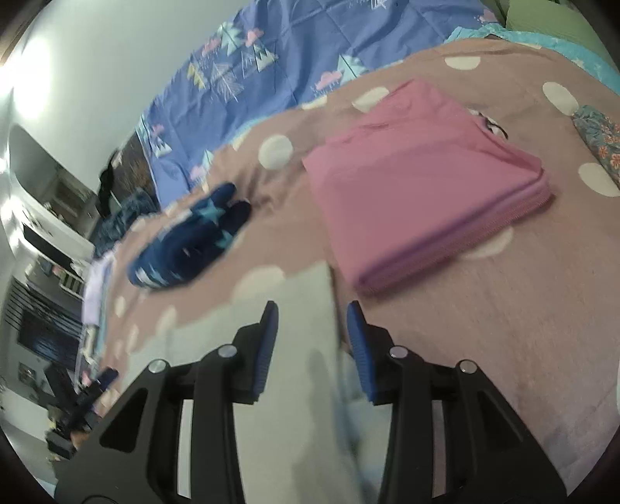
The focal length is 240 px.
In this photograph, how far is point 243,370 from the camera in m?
0.07

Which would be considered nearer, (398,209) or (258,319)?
(398,209)

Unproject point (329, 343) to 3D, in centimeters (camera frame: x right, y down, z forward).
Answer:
(1.1, 5.9, 13.6)

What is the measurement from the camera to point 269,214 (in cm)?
36.1

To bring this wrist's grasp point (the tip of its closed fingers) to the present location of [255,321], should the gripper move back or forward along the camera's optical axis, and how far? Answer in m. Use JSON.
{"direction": "forward", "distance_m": 0.066}

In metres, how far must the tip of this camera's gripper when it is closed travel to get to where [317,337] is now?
0.03

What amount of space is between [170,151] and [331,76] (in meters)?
0.72

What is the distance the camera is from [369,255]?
5.61 inches

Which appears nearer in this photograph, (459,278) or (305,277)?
(459,278)

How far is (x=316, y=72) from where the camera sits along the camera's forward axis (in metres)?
0.59

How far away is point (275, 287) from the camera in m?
0.21

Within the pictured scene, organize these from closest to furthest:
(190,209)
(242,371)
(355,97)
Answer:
1. (242,371)
2. (355,97)
3. (190,209)

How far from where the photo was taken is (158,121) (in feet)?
2.58

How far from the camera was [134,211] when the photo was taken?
0.91 metres

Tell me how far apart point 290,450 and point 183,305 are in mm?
254

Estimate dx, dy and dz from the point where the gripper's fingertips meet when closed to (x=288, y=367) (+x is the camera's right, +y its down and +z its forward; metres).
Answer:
(-0.016, 0.045, 0.017)

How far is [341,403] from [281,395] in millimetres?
47

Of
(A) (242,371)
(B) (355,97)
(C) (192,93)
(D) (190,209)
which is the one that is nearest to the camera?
(A) (242,371)

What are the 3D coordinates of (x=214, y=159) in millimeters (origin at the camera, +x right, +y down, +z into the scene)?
(-249, -224, 555)

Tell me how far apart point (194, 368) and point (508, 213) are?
200 millimetres

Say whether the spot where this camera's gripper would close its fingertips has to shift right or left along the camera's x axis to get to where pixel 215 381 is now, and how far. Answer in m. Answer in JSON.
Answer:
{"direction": "left", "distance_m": 0.031}

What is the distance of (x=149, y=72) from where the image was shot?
2.270 feet

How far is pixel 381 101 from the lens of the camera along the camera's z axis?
0.31 meters

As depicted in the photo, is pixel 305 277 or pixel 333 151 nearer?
pixel 305 277

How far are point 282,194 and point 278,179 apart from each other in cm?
3.4

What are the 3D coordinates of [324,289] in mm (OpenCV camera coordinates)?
(10, 30, 165)

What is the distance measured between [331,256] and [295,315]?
0.187 ft
